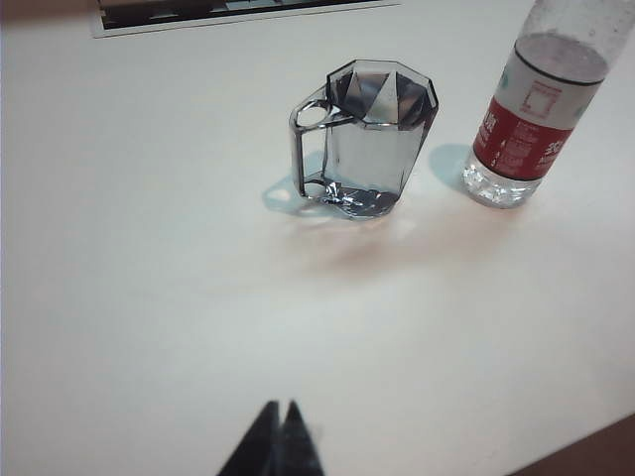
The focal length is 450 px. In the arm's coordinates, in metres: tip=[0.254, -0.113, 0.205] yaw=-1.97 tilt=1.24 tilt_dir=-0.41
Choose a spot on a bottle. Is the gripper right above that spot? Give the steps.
Bottle: at (571, 40)
Where the gripper would land: below the picture
Error right in the picture: about 0.164 m
Error up in the picture: about 0.257 m
Picture right, in the arm's axes = (cos(yaw), sin(yaw)) = (cos(-1.97), sin(-1.97)) = (-0.389, -0.921)
Picture up, in the arm's axes = (-sin(yaw), cos(yaw)) = (0.921, -0.389)
Move = error right * picture right + error up * picture up = 0.164 * (-0.389, -0.921) + 0.257 * (0.921, -0.389) = (0.173, -0.251) m
Target = tip + move = (0.254, -0.113) + (0.173, -0.251) = (0.427, -0.364) m
Distance to move = sqrt(0.173^2 + (-0.251)^2) = 0.305 m
Lined up (within 0.02 m)? 0.305 >= 0.02, so no
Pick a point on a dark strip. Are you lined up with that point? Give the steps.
Dark strip: at (568, 81)
Where the gripper would land: below the picture
Error right in the picture: about 0.170 m
Error up in the picture: about 0.249 m
Picture right, in the arm's axes = (cos(yaw), sin(yaw)) = (cos(-1.97), sin(-1.97)) = (-0.389, -0.921)
Picture up, in the arm's axes = (-sin(yaw), cos(yaw)) = (0.921, -0.389)
Move = error right * picture right + error up * picture up = 0.170 * (-0.389, -0.921) + 0.249 * (0.921, -0.389) = (0.163, -0.253) m
Target = tip + move = (0.254, -0.113) + (0.163, -0.253) = (0.417, -0.366) m
Distance to move = sqrt(0.163^2 + (-0.253)^2) = 0.301 m
Lined up (within 0.02 m)? 0.301 >= 0.02, so no
